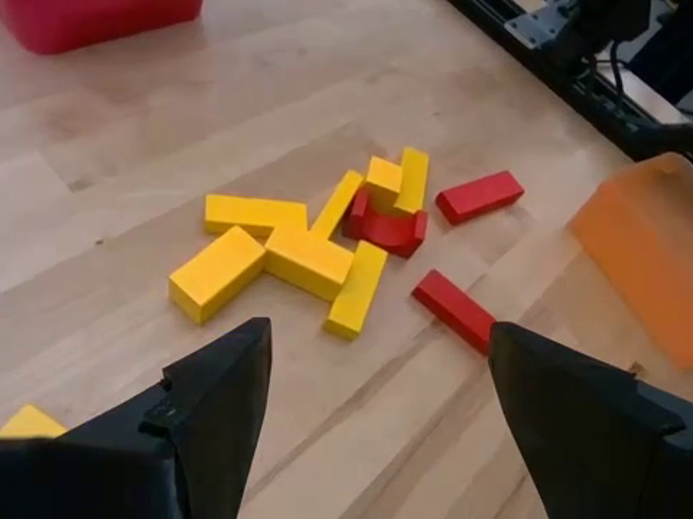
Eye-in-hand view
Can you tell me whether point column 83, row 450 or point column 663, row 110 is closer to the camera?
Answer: It's point column 83, row 450.
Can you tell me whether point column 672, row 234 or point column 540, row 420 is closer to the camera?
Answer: It's point column 540, row 420.
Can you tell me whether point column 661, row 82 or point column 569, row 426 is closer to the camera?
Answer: It's point column 569, row 426.
